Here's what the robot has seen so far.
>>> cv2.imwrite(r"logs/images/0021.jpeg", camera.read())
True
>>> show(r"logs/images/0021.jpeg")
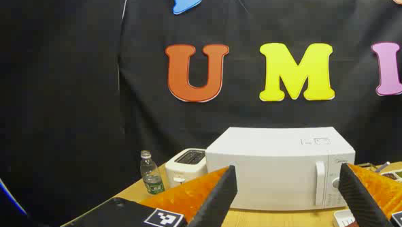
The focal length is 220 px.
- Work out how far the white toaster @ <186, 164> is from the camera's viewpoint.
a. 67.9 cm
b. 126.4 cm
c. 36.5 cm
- a. 67.9 cm
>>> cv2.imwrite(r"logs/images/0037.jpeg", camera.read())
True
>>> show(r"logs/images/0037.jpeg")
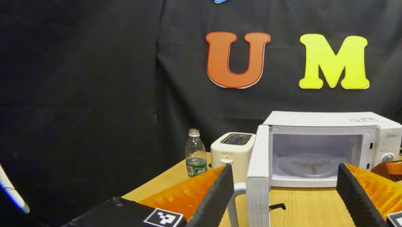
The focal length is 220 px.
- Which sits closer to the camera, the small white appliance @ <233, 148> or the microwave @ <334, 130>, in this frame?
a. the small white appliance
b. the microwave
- b. the microwave
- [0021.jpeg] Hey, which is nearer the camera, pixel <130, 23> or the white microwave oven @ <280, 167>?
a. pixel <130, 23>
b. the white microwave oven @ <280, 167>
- b. the white microwave oven @ <280, 167>
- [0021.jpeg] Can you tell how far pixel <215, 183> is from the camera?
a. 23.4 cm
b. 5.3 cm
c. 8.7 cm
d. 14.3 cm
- d. 14.3 cm
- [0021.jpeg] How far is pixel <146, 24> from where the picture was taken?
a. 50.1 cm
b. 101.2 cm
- b. 101.2 cm
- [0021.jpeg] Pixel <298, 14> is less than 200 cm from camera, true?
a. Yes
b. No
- a. Yes
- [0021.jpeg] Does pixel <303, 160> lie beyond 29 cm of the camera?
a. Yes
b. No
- a. Yes
